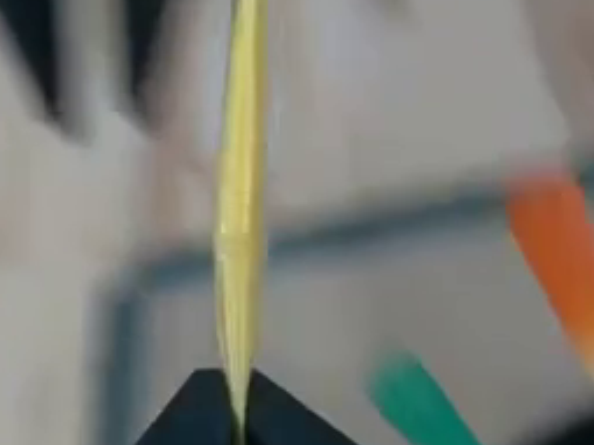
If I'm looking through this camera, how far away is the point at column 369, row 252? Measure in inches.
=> 13.7 in.
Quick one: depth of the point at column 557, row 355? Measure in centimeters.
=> 30.0 cm.
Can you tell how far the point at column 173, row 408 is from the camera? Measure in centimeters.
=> 8.8 cm.
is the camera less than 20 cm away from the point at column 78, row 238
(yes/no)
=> No.
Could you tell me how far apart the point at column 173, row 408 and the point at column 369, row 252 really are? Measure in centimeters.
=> 26.4 cm.
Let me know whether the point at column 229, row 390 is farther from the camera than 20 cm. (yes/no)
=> No.
